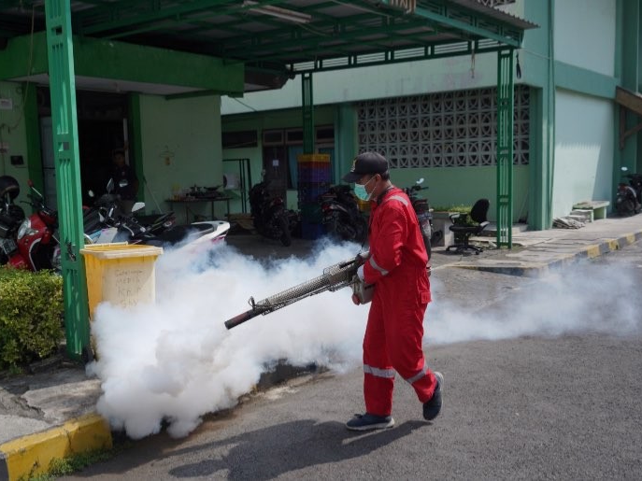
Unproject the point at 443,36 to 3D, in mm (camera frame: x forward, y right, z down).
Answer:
(11728, 2162, -3602)

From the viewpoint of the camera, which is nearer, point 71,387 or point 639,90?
point 71,387

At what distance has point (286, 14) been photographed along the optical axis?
957 centimetres

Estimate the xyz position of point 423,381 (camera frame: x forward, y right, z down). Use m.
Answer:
(4.46, 0.69, 0.95)

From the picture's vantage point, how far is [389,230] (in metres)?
4.31

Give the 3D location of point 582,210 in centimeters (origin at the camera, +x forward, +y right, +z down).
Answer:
(1813, 710, -81)

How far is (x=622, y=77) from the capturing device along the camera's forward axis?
21.1m

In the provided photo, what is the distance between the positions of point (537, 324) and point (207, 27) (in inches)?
262

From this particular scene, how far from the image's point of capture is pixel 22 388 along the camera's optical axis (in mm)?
5153

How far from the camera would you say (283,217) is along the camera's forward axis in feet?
42.5

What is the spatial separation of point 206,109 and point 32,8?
200 inches

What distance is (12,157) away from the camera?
391 inches

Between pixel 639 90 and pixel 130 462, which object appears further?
pixel 639 90

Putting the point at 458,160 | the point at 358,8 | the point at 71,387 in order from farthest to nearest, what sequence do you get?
the point at 458,160 → the point at 358,8 → the point at 71,387

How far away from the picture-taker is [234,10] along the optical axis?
8.59 metres

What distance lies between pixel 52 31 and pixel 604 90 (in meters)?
17.6

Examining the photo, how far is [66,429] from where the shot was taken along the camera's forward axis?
4.32 metres

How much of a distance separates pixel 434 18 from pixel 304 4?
6.21 feet

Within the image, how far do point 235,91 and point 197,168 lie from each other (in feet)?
6.76

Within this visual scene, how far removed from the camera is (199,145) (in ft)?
43.7

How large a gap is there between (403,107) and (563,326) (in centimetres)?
1116

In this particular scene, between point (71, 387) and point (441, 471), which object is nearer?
point (441, 471)

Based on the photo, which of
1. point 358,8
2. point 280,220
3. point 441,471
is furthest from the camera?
point 280,220
